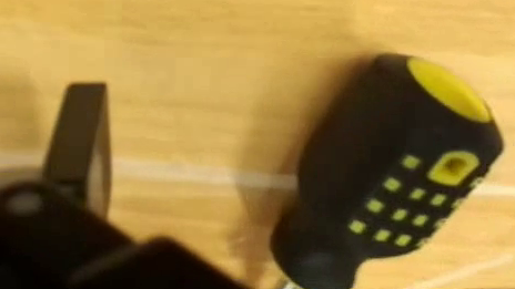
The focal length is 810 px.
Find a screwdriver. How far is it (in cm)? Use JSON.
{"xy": [377, 184], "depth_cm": 18.6}
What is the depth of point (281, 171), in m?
0.205
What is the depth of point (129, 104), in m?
0.182
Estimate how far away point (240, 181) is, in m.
0.203
